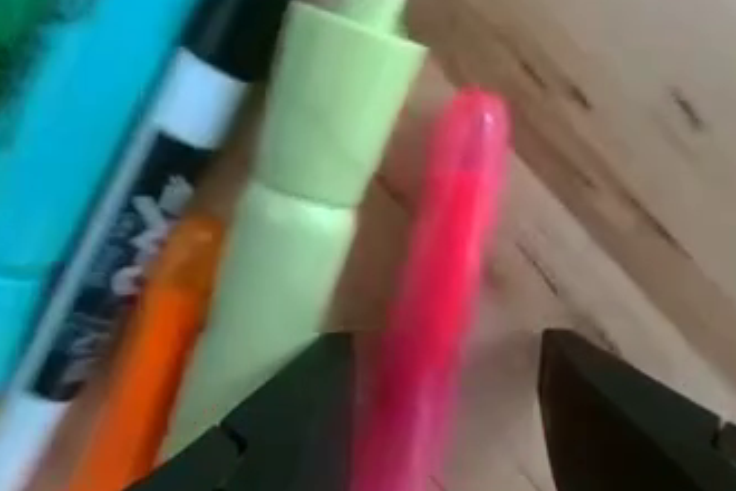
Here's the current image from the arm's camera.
Calculate the tool-frame translation, excluding approach, that aligns the gripper with the pink marker near (427, 280). I need it in cm. Roughly is fine.
0 to the left; 1 up
Calculate the tool-frame translation, excluding approach, that aligns the gripper with the yellow-green marker near (295, 188). I need it in cm. Roughly is fine.
2 to the left; 3 up
